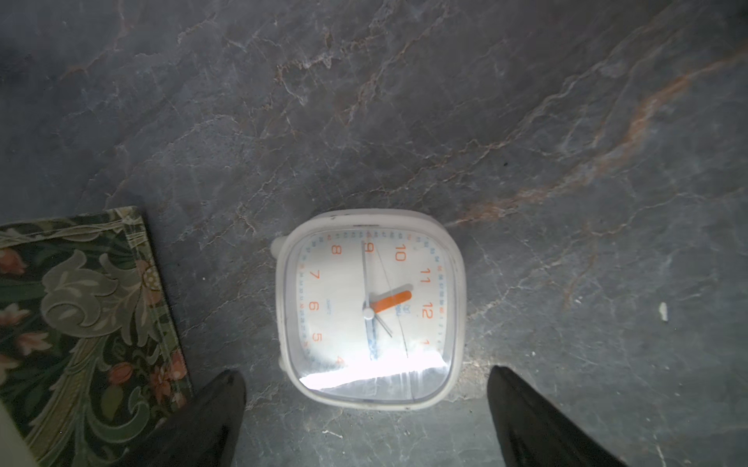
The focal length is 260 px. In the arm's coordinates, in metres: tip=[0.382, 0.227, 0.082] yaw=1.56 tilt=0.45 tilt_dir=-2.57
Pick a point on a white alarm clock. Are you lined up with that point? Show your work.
White alarm clock: pixel (370, 274)
Spot straight below the gripper: (387, 330)
Gap right in the picture ≈ -0.009 m
Gap up in the picture ≈ 0.027 m
Picture right, in the arm's axes = (cos(yaw), sin(yaw)) = (cos(1.56), sin(1.56)) = (0.011, 1.000)
Picture up, in the arm's axes = (-sin(yaw), cos(yaw)) = (-1.000, 0.011)
Move = gap right × picture right + gap up × picture up = -0.009 × (0.011, 1.000) + 0.027 × (-1.000, 0.011) = (-0.027, -0.009) m
New position = tip + move = (0.382, 0.227) + (-0.027, -0.009) = (0.355, 0.218) m
Length of the move = √((-0.027)² + (-0.009)²) = 0.028 m
Lined up (within 0.02 m)? 0.028 ≥ 0.02, so no
